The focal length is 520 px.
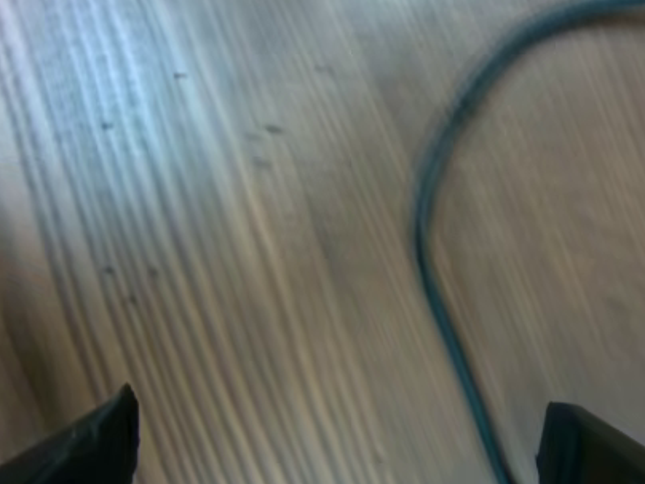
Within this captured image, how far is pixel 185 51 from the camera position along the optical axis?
0.608 ft

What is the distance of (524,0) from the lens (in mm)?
150

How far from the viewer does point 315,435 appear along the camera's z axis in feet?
0.620

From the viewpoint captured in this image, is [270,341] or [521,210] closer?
[521,210]

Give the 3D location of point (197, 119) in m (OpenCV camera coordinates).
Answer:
(-0.045, -0.044, 0.187)

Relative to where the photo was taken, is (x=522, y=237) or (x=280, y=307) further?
(x=280, y=307)

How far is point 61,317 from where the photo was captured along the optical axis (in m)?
0.218

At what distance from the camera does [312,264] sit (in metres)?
0.181

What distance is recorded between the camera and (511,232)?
159 millimetres

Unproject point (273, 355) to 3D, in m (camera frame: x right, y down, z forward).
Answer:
(-0.017, 0.041, 0.190)

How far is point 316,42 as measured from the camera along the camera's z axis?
0.559ft

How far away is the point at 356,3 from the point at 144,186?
0.331 feet

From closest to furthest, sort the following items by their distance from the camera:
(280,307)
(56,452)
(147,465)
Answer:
1. (56,452)
2. (280,307)
3. (147,465)

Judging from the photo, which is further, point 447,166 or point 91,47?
point 91,47

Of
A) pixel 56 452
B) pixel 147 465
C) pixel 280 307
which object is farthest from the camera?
pixel 147 465

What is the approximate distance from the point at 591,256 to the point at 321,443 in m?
0.113

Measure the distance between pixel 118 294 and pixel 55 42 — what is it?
0.329ft

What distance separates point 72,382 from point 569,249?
0.655 ft

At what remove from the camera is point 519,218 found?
0.158 m

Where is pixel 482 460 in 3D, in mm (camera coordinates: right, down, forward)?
(54, 73, 171)

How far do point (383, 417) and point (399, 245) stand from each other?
61mm

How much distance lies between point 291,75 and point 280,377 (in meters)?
0.107

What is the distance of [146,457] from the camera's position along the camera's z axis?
0.701 ft
